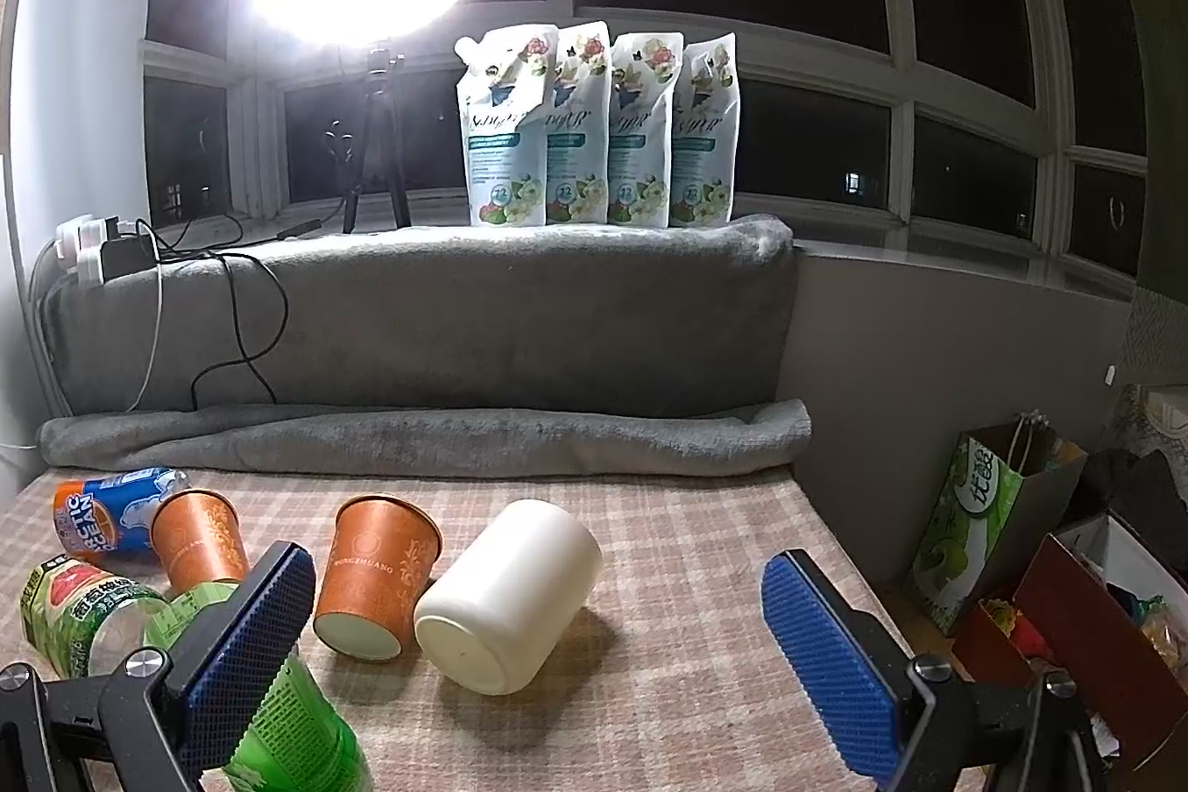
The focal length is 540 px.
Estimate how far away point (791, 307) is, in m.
0.45
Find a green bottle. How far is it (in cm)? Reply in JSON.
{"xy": [292, 738], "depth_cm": 16.1}
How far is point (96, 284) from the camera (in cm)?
43.0
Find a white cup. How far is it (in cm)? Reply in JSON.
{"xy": [510, 597], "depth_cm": 24.7}
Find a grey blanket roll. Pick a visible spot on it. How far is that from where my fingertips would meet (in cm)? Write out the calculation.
Where the fingertips would meet: at (539, 546), depth ≈ 12.9 cm
Grey blanket roll: at (427, 440), depth ≈ 45.3 cm
Ahead = object depth − fingertip depth = 45.3 − 12.9 = 32.4 cm
Right of the fingertips ≈ -9.3 cm
Down from the fingertips ≈ 0.0 cm
Total distance = √(ahead² + right² + down²) = √(32.4² + (-9.3)² + 0.0²) = 33.7 cm
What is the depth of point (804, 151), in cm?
109.7
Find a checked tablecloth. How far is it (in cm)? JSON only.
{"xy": [620, 762], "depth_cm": 21.5}
